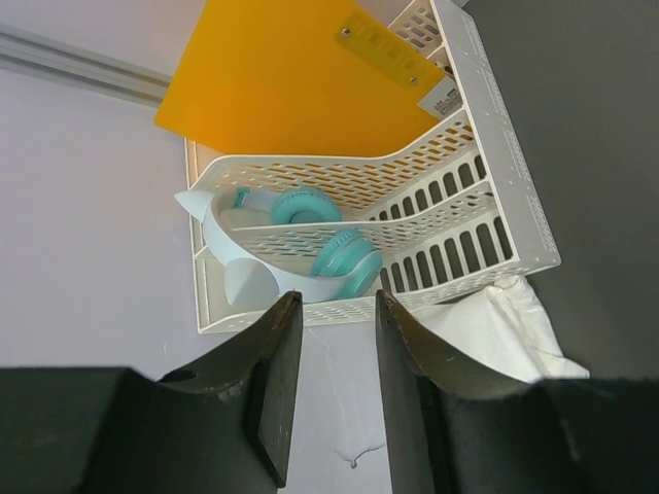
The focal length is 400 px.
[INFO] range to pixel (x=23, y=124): 15.5 inches.
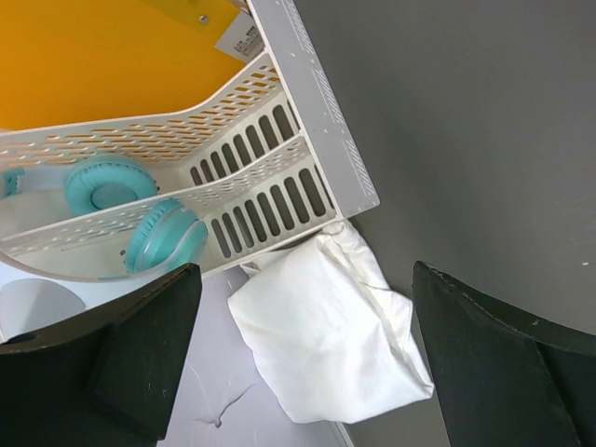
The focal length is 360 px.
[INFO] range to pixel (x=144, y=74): 13.4 inches.
